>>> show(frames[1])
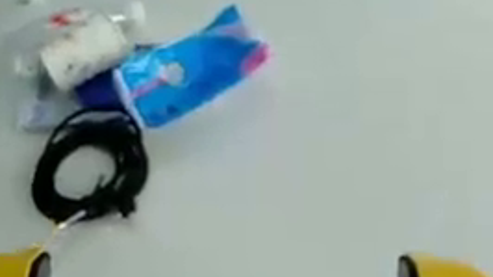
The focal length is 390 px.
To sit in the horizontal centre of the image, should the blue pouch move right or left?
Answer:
right
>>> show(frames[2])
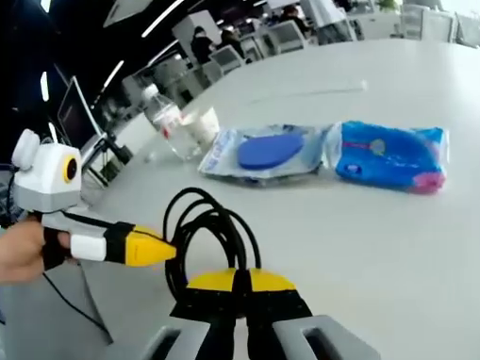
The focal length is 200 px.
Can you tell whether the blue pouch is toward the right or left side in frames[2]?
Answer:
right
